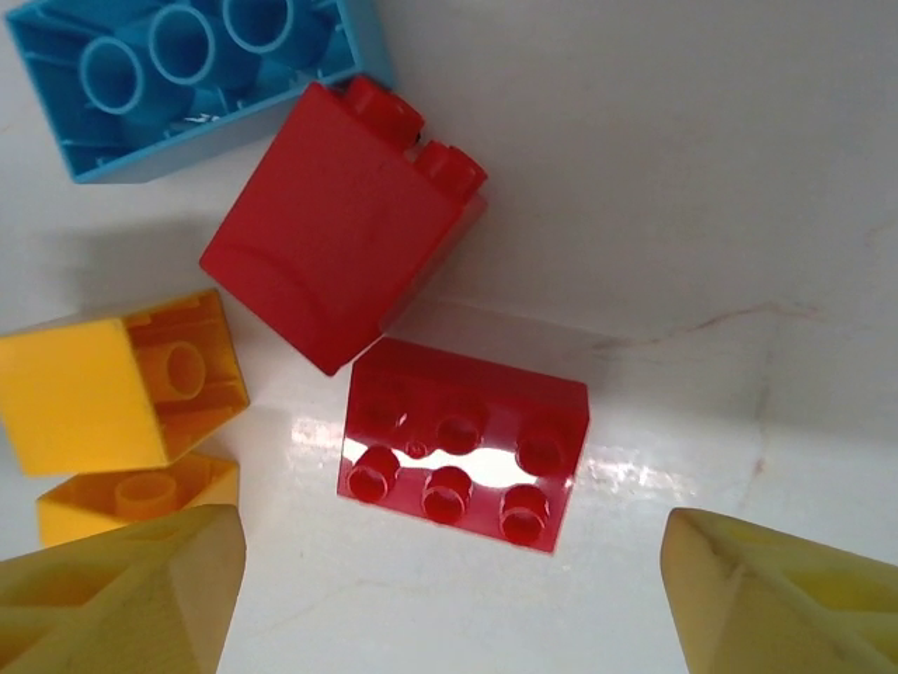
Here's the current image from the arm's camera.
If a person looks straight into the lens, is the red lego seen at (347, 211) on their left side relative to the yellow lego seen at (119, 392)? Yes
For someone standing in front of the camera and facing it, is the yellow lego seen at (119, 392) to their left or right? Right
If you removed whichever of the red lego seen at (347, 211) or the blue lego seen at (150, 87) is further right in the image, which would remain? The blue lego
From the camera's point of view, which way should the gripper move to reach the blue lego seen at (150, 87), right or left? Left
